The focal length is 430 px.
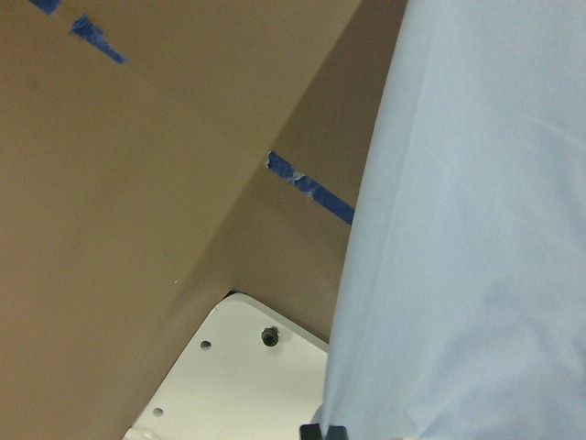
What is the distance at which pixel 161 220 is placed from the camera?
0.875 ft

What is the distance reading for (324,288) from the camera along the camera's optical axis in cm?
27.7

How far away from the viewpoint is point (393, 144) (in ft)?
0.77

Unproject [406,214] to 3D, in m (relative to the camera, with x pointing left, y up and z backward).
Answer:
(-0.062, 0.005, -0.235)

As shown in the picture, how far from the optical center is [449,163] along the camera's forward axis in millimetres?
242

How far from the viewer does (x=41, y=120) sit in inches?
9.97

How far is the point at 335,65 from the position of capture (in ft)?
0.82

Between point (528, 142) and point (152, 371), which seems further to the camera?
point (152, 371)

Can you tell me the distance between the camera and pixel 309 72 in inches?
9.85

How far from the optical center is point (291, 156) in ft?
0.85

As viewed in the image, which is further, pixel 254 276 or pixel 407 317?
pixel 254 276

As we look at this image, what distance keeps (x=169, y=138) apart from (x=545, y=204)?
230mm

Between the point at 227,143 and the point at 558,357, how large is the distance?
24.3 centimetres

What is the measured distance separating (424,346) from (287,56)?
18.6 centimetres

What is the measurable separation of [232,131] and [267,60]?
4.6cm

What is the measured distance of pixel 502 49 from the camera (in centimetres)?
24.1

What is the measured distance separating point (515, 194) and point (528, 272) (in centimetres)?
4.9

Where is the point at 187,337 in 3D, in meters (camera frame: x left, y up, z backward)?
(0.070, -0.076, -0.282)

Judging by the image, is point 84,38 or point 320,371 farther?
point 320,371

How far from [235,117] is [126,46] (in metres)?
0.07

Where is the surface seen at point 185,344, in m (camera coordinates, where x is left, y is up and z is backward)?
(0.072, -0.081, -0.283)
